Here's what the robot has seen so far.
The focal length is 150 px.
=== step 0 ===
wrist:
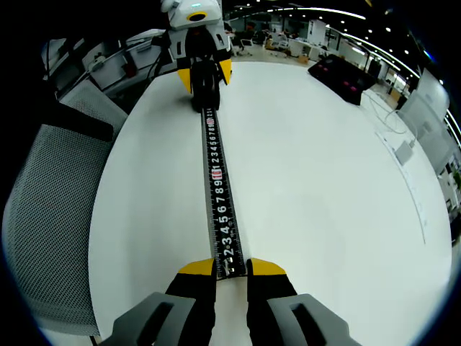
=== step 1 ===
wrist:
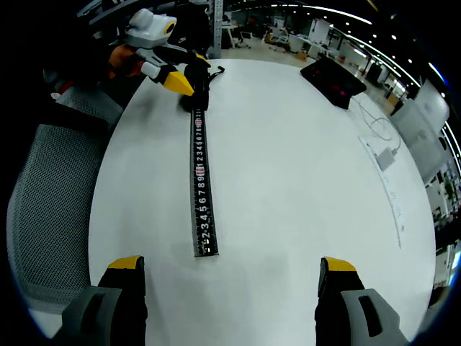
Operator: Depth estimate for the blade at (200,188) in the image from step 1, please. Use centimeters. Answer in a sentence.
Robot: The distance between the lens and the blade at (200,188) in the image from step 1 is 17.7 cm.
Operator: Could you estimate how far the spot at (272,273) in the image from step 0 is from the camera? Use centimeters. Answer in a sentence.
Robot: The depth of the spot at (272,273) in the image from step 0 is 7.7 cm.
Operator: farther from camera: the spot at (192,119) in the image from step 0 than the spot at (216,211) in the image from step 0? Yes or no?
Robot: Yes.
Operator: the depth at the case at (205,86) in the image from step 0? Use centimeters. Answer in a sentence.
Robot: In camera coordinates, the case at (205,86) in the image from step 0 has a depth of 21.5 cm.
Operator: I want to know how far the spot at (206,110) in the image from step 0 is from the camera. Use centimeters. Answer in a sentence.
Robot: The estimated depth of the spot at (206,110) in the image from step 0 from the camera is 23.4 cm.
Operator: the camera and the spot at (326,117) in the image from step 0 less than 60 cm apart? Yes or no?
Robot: Yes.
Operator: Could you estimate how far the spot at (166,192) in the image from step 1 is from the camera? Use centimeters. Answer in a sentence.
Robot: The camera is separated from the spot at (166,192) in the image from step 1 by 18.1 cm.
